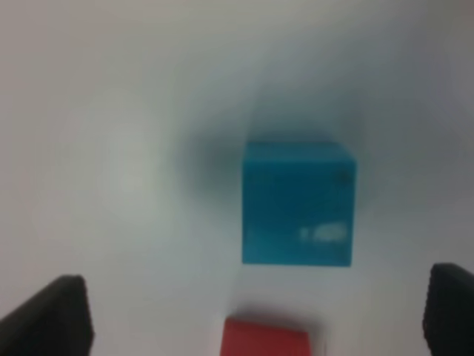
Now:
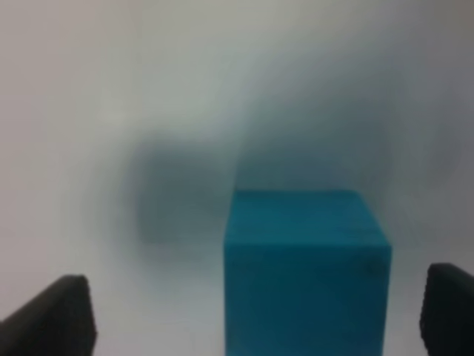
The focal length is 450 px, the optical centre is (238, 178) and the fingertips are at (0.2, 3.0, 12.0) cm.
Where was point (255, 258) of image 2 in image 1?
[264, 174]
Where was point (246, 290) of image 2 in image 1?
[257, 196]
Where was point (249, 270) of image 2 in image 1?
[259, 182]
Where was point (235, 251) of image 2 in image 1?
[250, 169]
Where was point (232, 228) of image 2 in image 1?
[248, 156]
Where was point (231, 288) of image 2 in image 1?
[247, 195]
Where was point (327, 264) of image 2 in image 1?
[313, 177]
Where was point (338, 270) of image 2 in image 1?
[320, 181]
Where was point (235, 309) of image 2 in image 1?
[249, 210]
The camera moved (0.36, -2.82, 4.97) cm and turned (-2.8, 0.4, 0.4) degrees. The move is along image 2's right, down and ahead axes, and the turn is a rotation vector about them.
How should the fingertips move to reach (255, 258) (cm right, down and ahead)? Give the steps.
Match in image 1: (264, 174)
Lens distortion: small
Without the rotation = (264, 174) rotated by (2.8, -0.4, -0.4) degrees = (261, 152)
Shift in y = 152 - 258 = -106 px
Pixels from centre = 152 - 178 = -26 px
Depth = (focal length * move down - pixels from centre * move ahead) / shift = (450 * (-2.82) - (-26) * 4.97) / (-106) = (-1269 - (-129.22)) / (-106) = -1139.78 / (-106) = 10.8 cm
Right of the camera = (x - centre x) * depth / focal length = (255 - 238) * 10.8 / 450 = 0.4 cm
Down from the camera = (y - centre y) * depth / focal length = (258 - 178) * 10.8 / 450 = 1.9 cm
From the fingertips = (right, down, depth) - fingertips = (0.4, 1.9, 10.8) - (0.2, 3.0, 12.0) = (0.2, -1.1, -1.2) cm
Between the fingers? maybe
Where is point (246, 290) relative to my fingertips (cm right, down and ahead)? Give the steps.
Match in image 1: (257, 196)
Lens distortion: small
Without the rotation = (257, 196) rotated by (2.8, -0.4, -0.4) degrees = (254, 174)
Shift in y = 174 - 290 = -116 px
Pixels from centre = 174 - 178 = -4 px
Depth = (focal length * move down - pixels from centre * move ahead) / shift = (450 * (-2.82) - (-4) * 4.97) / (-116) = (-1269 - (-19.88)) / (-116) = -1249.12 / (-116) = 10.8 cm
Right of the camera = (x - centre x) * depth / focal length = (246 - 238) * 10.8 / 450 = 0.2 cm
Down from the camera = (y - centre y) * depth / focal length = (290 - 178) * 10.8 / 450 = 2.7 cm
From the fingertips = (right, down, depth) - fingertips = (0.2, 2.7, 10.8) - (0.2, 3.0, 12.0) = (0.0, -0.3, -1.2) cm
Between the fingers? yes
